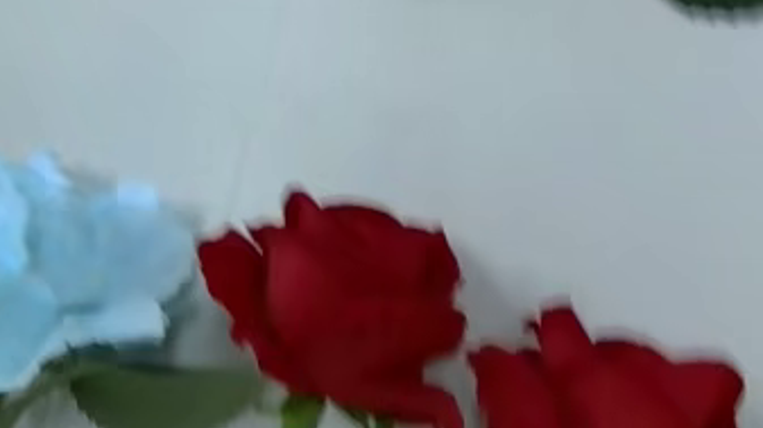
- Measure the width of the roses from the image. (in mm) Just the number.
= 80
